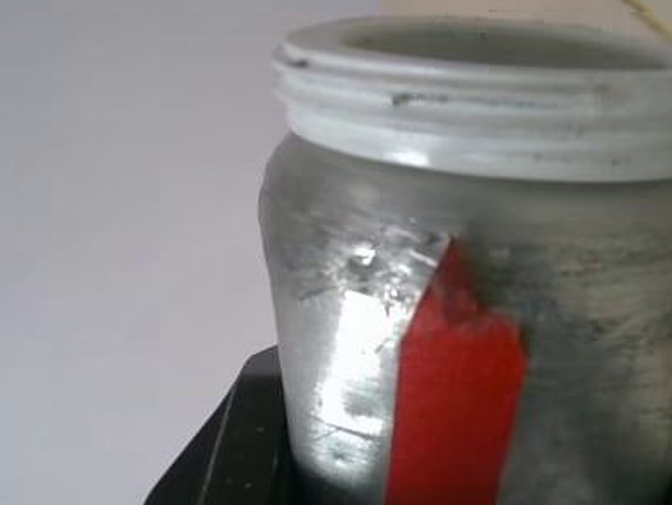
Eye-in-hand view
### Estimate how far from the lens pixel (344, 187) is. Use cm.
5.8

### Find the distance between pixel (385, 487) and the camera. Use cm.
5.9

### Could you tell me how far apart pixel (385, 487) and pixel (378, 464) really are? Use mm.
2

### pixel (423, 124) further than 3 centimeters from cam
Yes

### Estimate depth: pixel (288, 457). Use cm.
6.8

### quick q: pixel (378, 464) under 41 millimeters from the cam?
No

